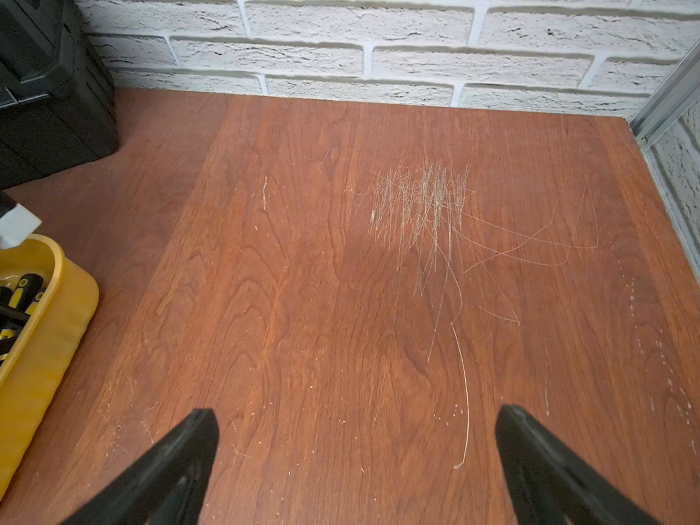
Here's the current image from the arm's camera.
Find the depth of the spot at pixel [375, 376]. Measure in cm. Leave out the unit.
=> 27.6
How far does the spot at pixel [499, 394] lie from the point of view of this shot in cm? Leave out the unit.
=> 26.6
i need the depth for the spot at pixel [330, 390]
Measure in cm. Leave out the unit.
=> 27.3
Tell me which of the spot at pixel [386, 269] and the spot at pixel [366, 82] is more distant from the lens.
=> spot at pixel [366, 82]
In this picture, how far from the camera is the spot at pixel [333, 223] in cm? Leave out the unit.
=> 35.5
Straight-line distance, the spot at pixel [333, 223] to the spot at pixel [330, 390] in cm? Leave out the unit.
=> 17.4
